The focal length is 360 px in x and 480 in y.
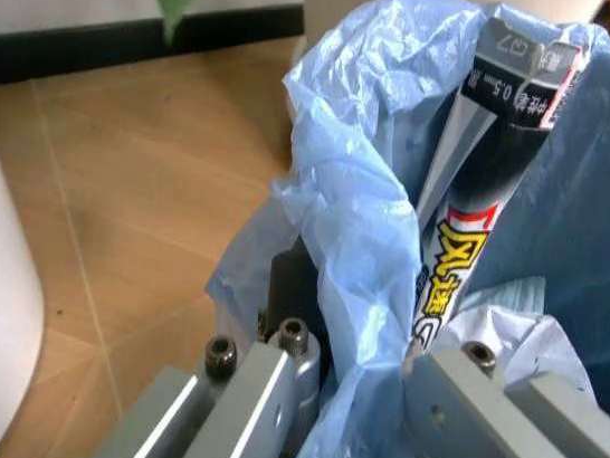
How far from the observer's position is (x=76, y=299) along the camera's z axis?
44.0cm

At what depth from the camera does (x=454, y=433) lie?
0.250 ft

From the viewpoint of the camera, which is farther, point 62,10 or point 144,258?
point 62,10

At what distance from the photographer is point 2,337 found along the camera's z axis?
322 millimetres

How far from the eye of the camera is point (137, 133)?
61.6 centimetres

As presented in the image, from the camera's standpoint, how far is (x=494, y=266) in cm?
22.0

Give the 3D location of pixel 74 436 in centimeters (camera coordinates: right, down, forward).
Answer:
(-24.2, 16.2, 36.5)

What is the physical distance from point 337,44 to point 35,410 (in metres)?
0.43

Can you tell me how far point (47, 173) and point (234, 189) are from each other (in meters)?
0.28

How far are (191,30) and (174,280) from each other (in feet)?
1.47

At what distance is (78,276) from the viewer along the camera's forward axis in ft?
1.50

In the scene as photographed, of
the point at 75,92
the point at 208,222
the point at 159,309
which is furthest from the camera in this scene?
the point at 75,92

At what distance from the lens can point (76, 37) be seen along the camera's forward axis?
0.63 meters

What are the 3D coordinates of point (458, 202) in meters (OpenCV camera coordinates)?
(0.065, -0.008, 0.157)

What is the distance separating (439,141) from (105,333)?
16.58 inches

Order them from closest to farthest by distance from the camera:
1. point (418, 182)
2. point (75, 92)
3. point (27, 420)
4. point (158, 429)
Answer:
point (158, 429) → point (418, 182) → point (27, 420) → point (75, 92)

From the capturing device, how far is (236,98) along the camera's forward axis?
2.386 feet

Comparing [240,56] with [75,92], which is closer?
[75,92]

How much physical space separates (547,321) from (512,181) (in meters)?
0.09

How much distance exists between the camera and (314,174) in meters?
0.10

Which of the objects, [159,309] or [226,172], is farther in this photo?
[226,172]

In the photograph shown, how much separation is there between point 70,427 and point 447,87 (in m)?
0.42

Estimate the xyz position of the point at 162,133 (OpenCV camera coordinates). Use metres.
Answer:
(-0.250, -0.125, 0.630)
